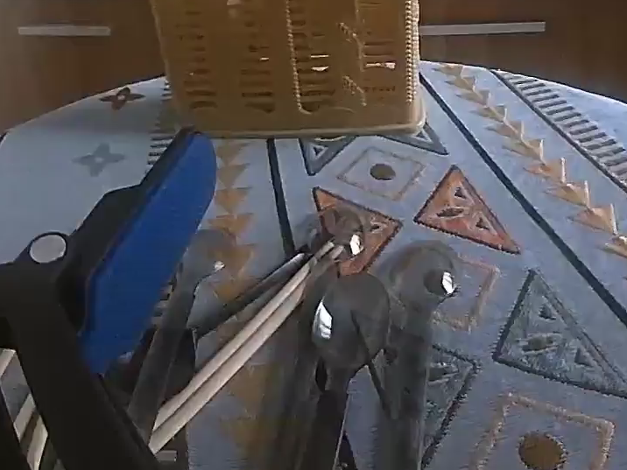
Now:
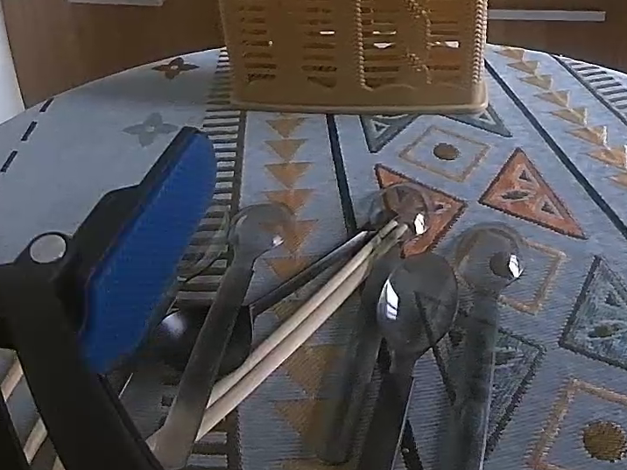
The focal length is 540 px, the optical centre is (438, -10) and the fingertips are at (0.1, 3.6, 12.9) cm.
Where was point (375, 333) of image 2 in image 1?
[313, 352]
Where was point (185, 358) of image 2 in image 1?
[133, 380]
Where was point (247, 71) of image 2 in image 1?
[189, 99]
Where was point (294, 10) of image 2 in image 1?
[231, 37]
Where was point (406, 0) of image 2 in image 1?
[337, 24]
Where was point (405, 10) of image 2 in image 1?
[337, 34]
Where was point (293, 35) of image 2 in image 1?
[231, 62]
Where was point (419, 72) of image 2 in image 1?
[355, 94]
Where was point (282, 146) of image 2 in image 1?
[224, 172]
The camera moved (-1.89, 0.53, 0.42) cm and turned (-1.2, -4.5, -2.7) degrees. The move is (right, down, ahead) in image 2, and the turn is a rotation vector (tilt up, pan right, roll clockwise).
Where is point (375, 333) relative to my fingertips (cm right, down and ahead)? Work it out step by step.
Same point in image 1: (313, 352)
Lens distortion: too large to triangulate
Estimated depth ≈ 18.7 cm
Right of the camera ≈ -2.6 cm
Down from the camera ≈ 14.0 cm
Offset = (right, down, depth) - fingertips = (-2.6, 14.0, 18.7) - (0.1, 3.6, 12.9) = (-2.7, 10.4, 5.8) cm
Would closing now pinch that exact spot? no
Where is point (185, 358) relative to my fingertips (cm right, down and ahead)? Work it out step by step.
Same point in image 1: (133, 380)
Lens distortion: too large to triangulate
Estimated depth ≈ 16.1 cm
Right of the camera ≈ -10.2 cm
Down from the camera ≈ 14.8 cm
Offset = (right, down, depth) - fingertips = (-10.2, 14.8, 16.1) - (0.1, 3.6, 12.9) = (-10.3, 11.2, 3.2) cm
Would closing now pinch that exact spot? no
